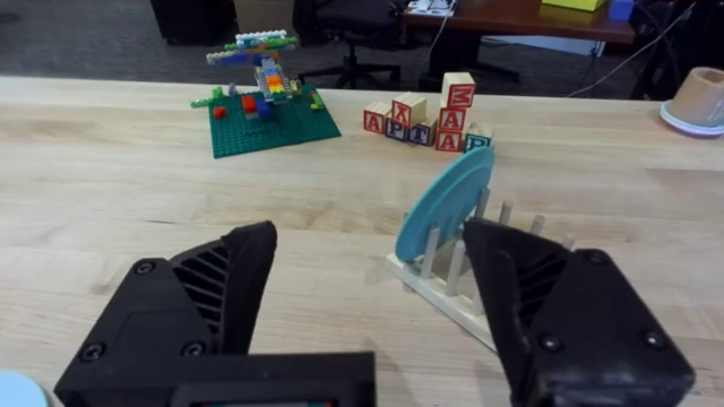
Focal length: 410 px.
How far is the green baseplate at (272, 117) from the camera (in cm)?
55.0
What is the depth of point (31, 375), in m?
0.293
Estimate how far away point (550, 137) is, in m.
0.538
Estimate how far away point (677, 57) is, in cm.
172.5
